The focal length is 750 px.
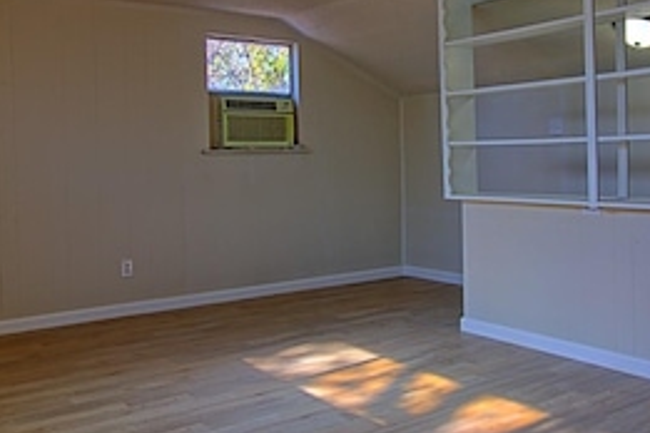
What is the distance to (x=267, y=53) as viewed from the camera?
613 centimetres

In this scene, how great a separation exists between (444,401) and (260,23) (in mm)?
3687

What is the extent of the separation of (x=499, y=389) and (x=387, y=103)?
12.3 ft

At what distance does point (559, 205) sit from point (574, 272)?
37cm

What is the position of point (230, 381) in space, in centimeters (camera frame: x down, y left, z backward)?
(81, 45, -381)

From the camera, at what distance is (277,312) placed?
17.9ft

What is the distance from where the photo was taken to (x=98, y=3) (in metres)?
5.30

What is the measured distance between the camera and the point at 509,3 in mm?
4746

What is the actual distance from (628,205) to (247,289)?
10.8 feet

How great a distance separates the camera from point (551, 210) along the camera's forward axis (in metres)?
4.05

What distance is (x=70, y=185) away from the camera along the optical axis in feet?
17.4

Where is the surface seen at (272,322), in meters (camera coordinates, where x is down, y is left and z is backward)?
(0.70, 0.33, -5.14)

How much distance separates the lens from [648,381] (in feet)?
11.4

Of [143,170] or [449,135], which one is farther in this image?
[143,170]

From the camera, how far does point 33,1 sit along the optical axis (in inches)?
201

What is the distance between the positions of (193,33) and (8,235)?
192 cm

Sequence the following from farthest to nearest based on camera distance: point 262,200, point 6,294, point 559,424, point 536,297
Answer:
point 262,200
point 6,294
point 536,297
point 559,424

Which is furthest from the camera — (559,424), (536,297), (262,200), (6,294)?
(262,200)

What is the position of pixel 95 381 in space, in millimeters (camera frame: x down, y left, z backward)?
(816, 1123, -3914)

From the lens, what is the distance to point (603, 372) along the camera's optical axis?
367cm

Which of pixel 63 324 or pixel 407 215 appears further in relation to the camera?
pixel 407 215

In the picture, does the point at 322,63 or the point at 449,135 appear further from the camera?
the point at 322,63

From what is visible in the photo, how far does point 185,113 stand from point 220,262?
118 cm
